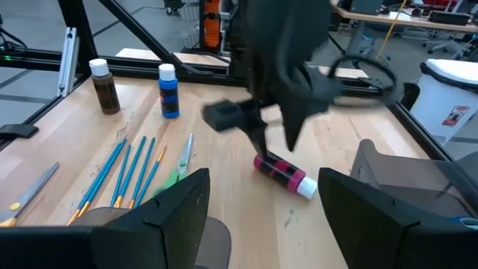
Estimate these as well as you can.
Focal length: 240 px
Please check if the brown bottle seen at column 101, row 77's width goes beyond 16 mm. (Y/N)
Y
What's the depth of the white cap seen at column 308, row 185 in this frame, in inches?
approx. 13.1 in
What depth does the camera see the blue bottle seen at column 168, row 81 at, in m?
approx. 0.421 m
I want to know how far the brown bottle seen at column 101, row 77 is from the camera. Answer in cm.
approx. 41.6 cm
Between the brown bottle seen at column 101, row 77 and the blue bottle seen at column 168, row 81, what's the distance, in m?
approx. 0.115 m
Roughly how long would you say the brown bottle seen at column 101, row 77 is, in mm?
approx. 101 mm
